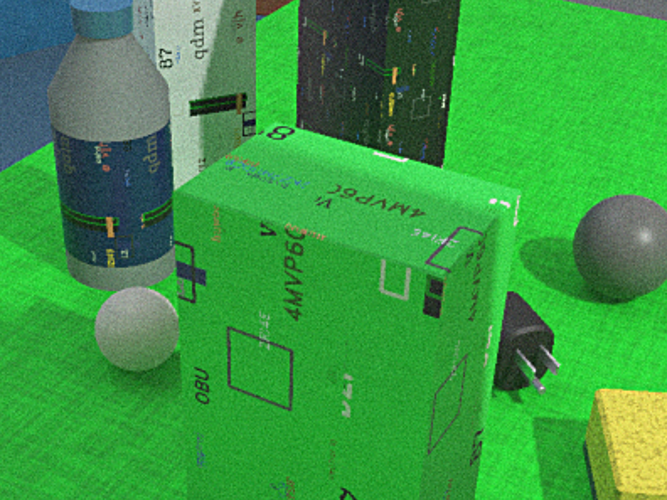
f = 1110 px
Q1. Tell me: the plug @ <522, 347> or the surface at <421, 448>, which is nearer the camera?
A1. surface at <421, 448>

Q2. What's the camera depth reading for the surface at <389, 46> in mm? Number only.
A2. 543

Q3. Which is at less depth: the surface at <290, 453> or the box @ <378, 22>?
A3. surface at <290, 453>

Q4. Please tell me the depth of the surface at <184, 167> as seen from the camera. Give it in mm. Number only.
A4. 691

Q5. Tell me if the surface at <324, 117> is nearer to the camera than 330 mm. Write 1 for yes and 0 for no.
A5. 0

